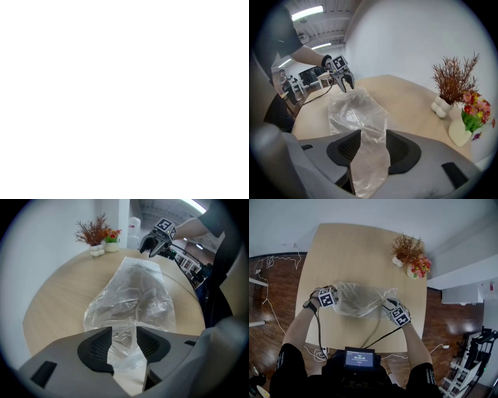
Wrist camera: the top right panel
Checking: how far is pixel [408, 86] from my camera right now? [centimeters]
about 46.7 centimeters
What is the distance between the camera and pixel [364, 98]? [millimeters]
about 326 millimeters
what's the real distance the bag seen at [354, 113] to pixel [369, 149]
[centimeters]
about 15.4 centimeters
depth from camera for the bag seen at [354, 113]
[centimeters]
about 24.3 centimeters
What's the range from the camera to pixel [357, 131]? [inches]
about 3.8 inches
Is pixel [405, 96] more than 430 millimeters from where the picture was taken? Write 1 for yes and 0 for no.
0
